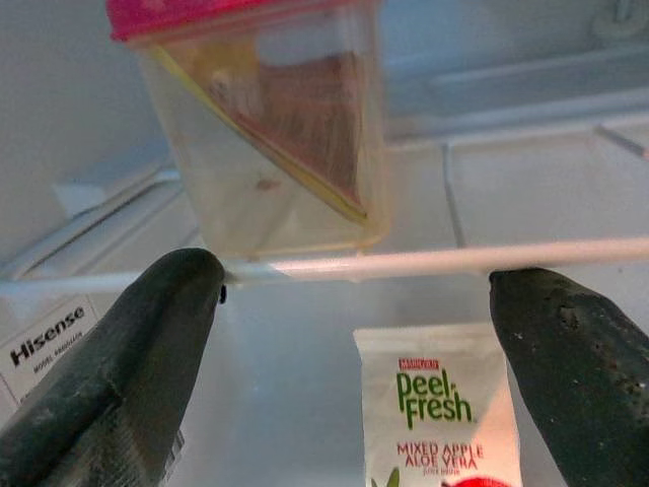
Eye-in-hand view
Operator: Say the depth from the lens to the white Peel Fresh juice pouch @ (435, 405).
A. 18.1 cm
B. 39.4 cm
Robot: A
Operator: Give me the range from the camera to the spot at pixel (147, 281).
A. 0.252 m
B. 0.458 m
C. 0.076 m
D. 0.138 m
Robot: C
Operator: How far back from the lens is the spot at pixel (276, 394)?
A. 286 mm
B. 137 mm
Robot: A
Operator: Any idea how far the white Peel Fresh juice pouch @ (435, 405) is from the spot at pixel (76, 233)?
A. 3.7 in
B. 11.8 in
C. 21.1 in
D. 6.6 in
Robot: D
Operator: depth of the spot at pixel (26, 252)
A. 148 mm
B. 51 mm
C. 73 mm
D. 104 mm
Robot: A
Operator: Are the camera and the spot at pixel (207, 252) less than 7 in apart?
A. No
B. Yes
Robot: B
